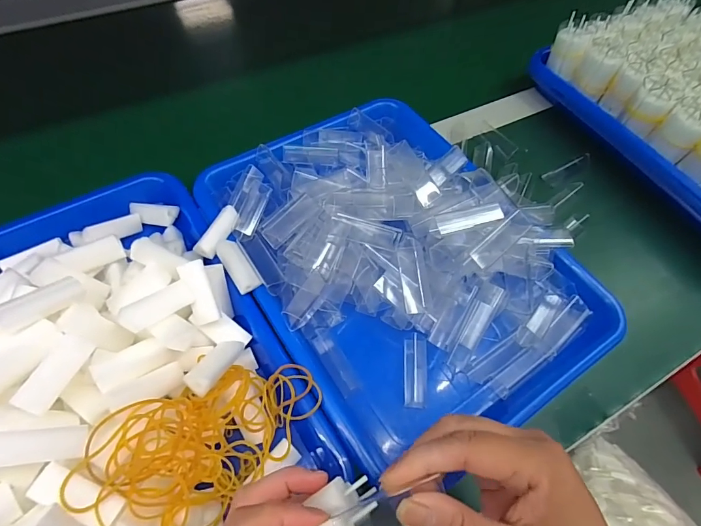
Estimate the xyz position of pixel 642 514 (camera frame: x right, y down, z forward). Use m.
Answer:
(0.517, 0.446, 0.710)

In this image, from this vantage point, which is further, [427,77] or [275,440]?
[427,77]

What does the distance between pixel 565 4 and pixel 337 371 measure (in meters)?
0.512

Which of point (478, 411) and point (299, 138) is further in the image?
point (299, 138)

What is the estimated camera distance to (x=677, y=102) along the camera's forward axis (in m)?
0.391

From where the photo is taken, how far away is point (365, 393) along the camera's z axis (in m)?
0.300

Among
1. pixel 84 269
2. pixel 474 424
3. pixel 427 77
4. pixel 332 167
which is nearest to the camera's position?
pixel 474 424

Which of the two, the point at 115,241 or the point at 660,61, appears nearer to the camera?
the point at 115,241

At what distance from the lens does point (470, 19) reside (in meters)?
0.502

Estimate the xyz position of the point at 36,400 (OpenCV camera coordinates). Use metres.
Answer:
(-0.172, 0.076, 0.221)

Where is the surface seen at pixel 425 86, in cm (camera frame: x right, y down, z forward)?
(9.9, -23.4, 53.1)

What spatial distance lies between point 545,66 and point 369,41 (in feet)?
0.736

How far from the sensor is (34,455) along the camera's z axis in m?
0.217

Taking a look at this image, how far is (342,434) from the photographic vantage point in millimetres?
271

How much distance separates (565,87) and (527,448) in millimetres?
439

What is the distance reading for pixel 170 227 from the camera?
0.357 meters

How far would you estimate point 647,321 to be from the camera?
1.229ft

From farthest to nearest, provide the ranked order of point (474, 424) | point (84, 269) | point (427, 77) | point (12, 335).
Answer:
point (427, 77) > point (84, 269) > point (12, 335) > point (474, 424)

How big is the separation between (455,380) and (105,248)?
28.1 centimetres

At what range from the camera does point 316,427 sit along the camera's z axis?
0.277 meters

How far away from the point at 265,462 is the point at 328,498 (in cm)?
8.1

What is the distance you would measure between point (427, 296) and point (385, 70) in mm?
355

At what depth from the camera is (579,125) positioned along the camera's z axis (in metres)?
0.467
